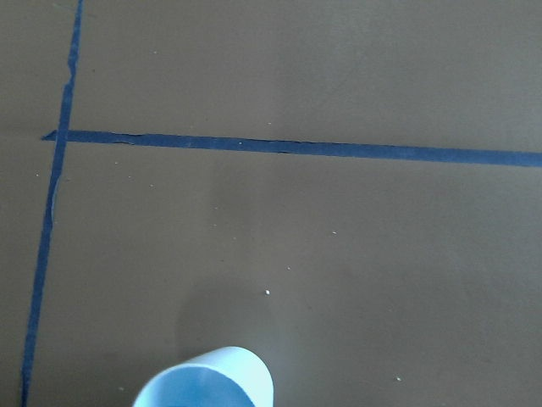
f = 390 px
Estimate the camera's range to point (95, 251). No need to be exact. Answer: 0.31 meters
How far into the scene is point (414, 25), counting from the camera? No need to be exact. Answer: 0.29 meters
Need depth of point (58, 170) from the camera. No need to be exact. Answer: 0.32 meters
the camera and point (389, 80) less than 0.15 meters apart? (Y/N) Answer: N
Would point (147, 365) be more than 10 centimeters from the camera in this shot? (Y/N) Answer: Y
